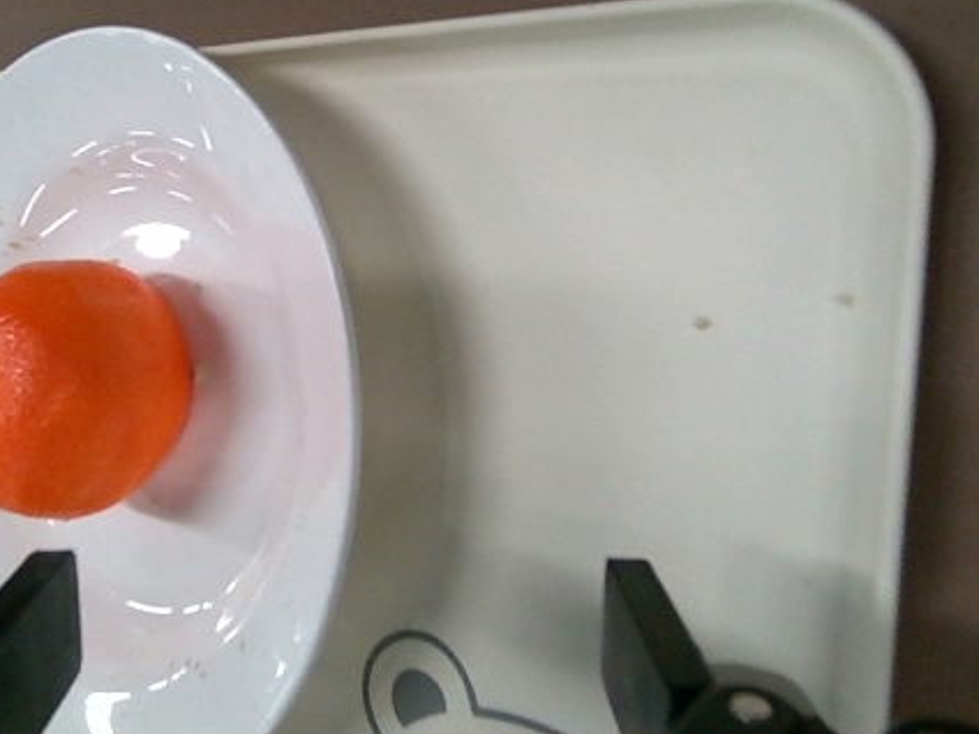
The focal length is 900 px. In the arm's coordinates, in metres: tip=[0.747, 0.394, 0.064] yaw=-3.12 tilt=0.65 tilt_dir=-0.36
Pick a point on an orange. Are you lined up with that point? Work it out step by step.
Orange: pixel (63, 388)
Going straight down, the gripper lands at: (507, 524)
Offset right in the picture ≈ -0.102 m
Offset up in the picture ≈ 0.033 m
Picture right, in the arm's axes = (cos(yaw), sin(yaw)) = (cos(-3.12), sin(-3.12)) = (-1.000, -0.022)
Picture up, in the arm's axes = (-sin(yaw), cos(yaw)) = (0.022, -1.000)
Move = offset right × picture right + offset up × picture up = -0.102 × (-1.000, -0.022) + 0.033 × (0.022, -1.000) = (0.103, -0.031) m
Goal = tip + move = (0.747, 0.394) + (0.103, -0.031) = (0.850, 0.363) m
Length of the move = √(0.103² + (-0.031)²) = 0.108 m
Lined up (within 0.02 m)? 0.108 ≥ 0.02, so no
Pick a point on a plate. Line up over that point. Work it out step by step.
Plate: pixel (100, 665)
Going straight down, the gripper lands at: (507, 524)
Offset right in the picture ≈ -0.143 m
Offset up in the picture ≈ -0.056 m
Picture right, in the arm's axes = (cos(yaw), sin(yaw)) = (cos(-3.12), sin(-3.12)) = (-1.000, -0.022)
Picture up, in the arm's axes = (-sin(yaw), cos(yaw)) = (0.022, -1.000)
Move = offset right × picture right + offset up × picture up = -0.143 × (-1.000, -0.022) + (-0.056) × (0.022, -1.000) = (0.142, 0.059) m
Goal = tip + move = (0.747, 0.394) + (0.142, 0.059) = (0.889, 0.453) m
Length of the move = √(0.142² + 0.059²) = 0.154 m
Lined up before the move (within 0.02 m)? 0.154 ≥ 0.02, so no
